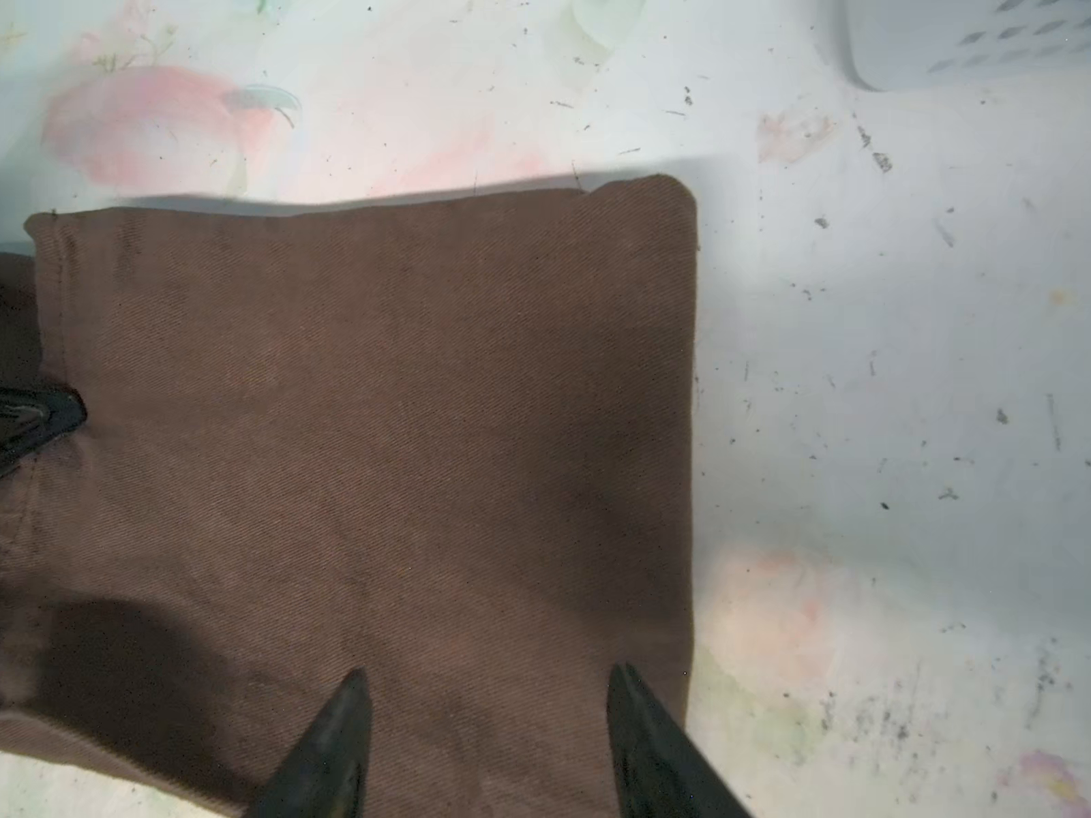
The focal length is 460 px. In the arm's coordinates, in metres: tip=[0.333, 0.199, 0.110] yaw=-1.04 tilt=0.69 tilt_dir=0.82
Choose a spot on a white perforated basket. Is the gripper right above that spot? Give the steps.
White perforated basket: pixel (920, 43)
Going straight down, the gripper lands at: (529, 611)
Gap right in the picture ~ 0.141 m
Gap up in the picture ~ 0.179 m
Picture right, in the arm's axes = (cos(yaw), sin(yaw)) = (cos(-1.04), sin(-1.04)) = (0.506, -0.862)
Picture up, in the arm's axes = (-sin(yaw), cos(yaw)) = (0.862, 0.506)
Move = gap right * picture right + gap up * picture up = 0.141 * (0.506, -0.862) + 0.179 * (0.862, 0.506) = (0.226, -0.031) m
Target = tip + move = (0.333, 0.199) + (0.226, -0.031) = (0.559, 0.168) m
Distance to move = sqrt(0.226**2 + (-0.031)**2) = 0.228 m
Lined up (within 0.02 m)? 0.228 >= 0.02, so no
